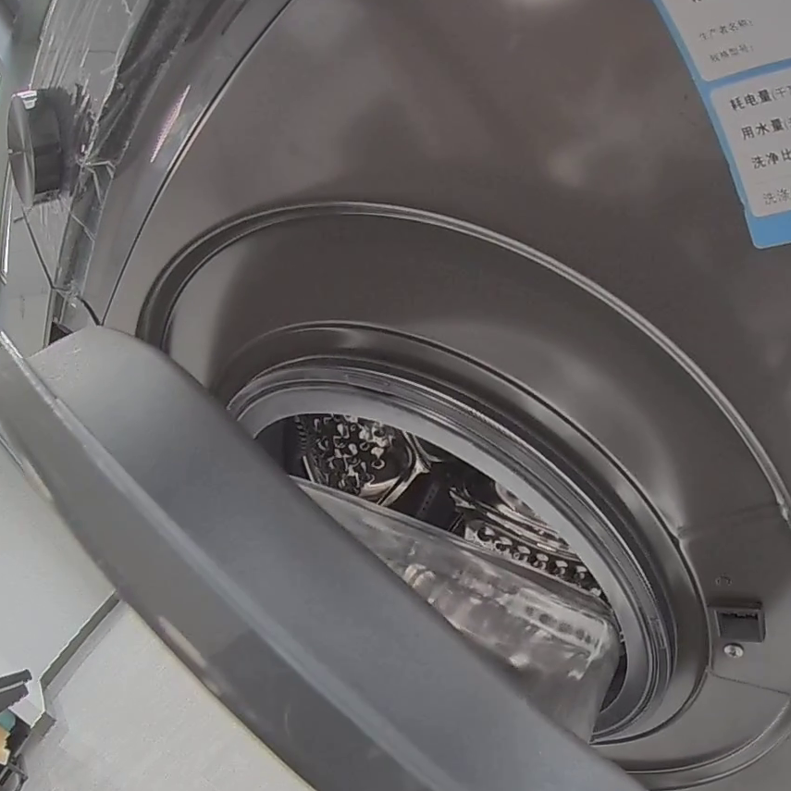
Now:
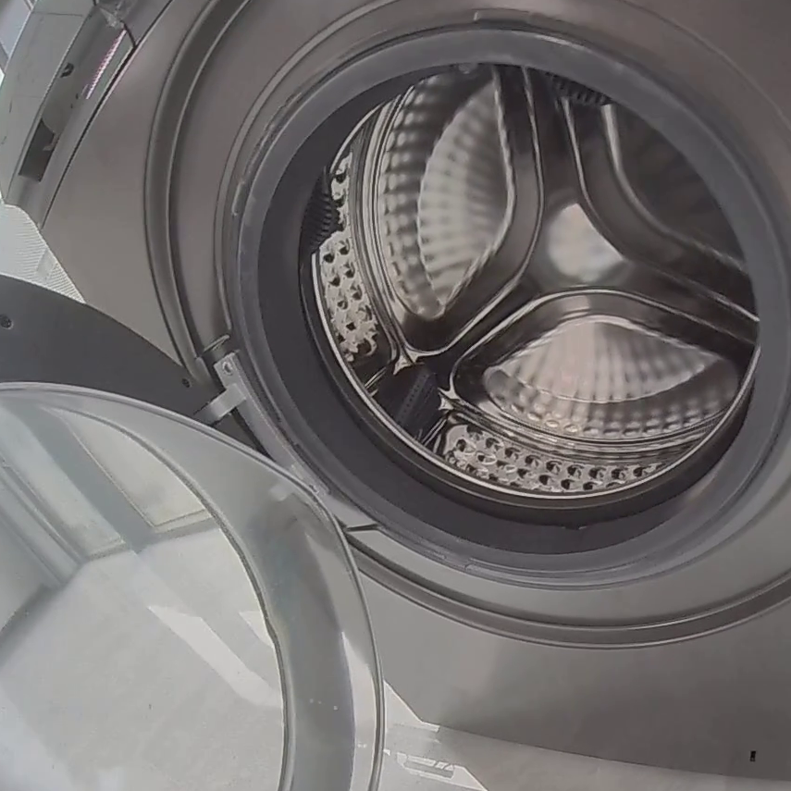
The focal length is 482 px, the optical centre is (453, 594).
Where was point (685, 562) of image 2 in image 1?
[598, 747]
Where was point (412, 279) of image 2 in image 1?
hidden
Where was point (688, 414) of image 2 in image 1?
hidden
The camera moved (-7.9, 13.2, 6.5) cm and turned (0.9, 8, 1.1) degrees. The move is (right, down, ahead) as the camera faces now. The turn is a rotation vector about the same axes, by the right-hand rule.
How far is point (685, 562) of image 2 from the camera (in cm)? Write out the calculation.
Same point in image 1: (598, 747)
Lens distortion: too large to triangulate
Estimated depth: about 27.0 cm
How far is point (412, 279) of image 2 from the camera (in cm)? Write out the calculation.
Same point in image 1: hidden, so can't triangulate
Estimated depth: about 49.9 cm
